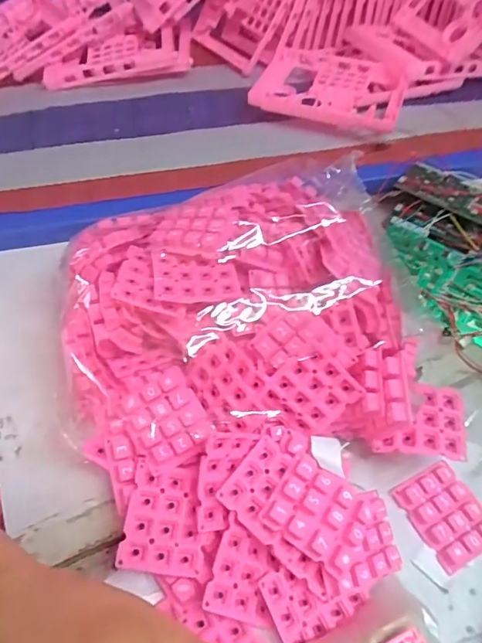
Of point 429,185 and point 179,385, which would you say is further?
point 429,185

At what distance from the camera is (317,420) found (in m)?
0.311

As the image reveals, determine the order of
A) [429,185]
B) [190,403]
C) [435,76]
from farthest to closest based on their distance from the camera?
[435,76] > [429,185] > [190,403]

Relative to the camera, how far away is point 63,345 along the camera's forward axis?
0.990ft

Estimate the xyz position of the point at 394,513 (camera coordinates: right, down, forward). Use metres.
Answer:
(0.106, 0.132, 0.316)

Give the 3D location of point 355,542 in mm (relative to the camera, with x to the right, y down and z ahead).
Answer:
(68, 130, 270)

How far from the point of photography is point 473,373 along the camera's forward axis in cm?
37.1

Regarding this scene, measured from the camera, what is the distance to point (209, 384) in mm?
310

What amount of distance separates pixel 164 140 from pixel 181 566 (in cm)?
42.4

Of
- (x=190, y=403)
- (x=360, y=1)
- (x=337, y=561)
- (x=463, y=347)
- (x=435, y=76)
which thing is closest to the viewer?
(x=337, y=561)

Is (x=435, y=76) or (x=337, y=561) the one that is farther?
(x=435, y=76)

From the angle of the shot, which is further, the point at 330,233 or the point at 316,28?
the point at 316,28

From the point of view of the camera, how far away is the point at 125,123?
51.7 cm

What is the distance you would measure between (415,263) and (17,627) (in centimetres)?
37.7

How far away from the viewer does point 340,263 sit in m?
0.318

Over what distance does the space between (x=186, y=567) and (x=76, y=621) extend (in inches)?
3.90

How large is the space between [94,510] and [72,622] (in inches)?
4.81

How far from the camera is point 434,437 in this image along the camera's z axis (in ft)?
0.991

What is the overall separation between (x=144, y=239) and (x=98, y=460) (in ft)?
0.524

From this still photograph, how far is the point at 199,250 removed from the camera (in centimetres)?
32.9

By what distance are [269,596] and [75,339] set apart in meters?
0.201

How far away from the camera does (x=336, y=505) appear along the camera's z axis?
27.7 centimetres

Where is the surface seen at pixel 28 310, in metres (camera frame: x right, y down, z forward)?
(-0.184, -0.010, 0.398)
